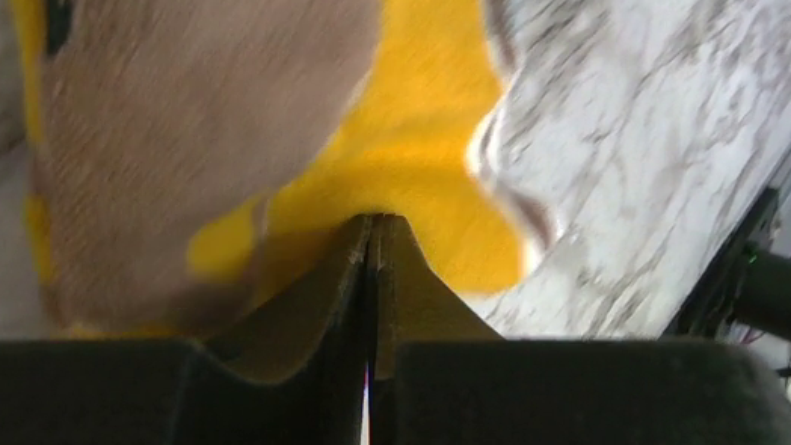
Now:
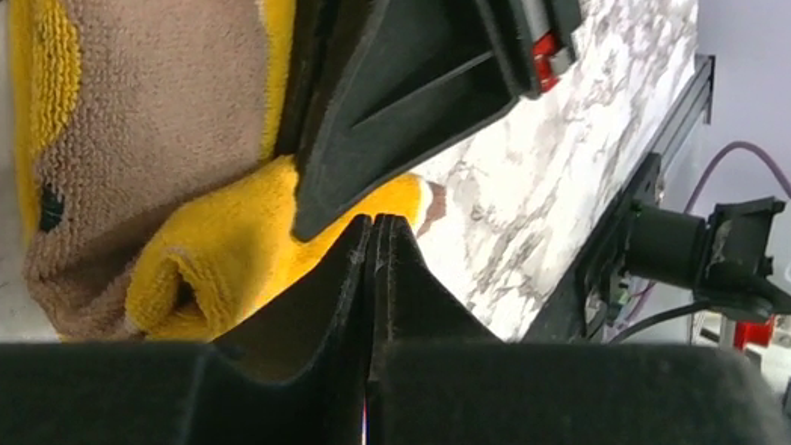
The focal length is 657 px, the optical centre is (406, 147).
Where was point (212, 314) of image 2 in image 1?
out of view
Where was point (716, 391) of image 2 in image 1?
on the gripper
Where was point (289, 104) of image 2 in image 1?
moved
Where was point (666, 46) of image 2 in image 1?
out of view
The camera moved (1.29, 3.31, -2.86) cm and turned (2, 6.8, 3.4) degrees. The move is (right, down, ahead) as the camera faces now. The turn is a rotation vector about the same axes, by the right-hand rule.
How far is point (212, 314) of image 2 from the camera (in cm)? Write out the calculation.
In image 1: out of view, so can't triangulate
Depth by eye ≈ 15.4 cm
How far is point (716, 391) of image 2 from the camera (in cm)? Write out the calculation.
In image 1: it moves with the camera, so can't triangulate
Depth by eye ≈ 3.2 cm
